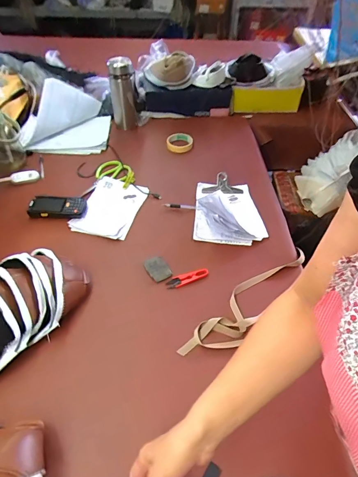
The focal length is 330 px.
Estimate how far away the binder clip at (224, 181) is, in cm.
94.0
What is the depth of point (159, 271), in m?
0.765
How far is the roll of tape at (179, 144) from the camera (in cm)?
110.2
